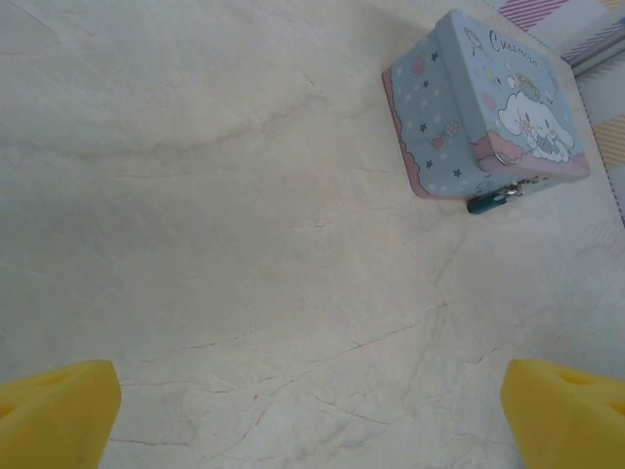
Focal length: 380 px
[request] Which way, left or right, is the wrong direction to pan the camera to centre the tiny blue padlock at <485, 201>?
[reply] left
[request] In the unaltered camera image, is the tiny blue padlock at <485, 201> to the left or right of the gripper?
[reply] right
[request] If this photo were rotated a quarter turn anticlockwise, which part would the pastel blue cartoon tin box at <479, 107> end up in, top or bottom?
[reply] top
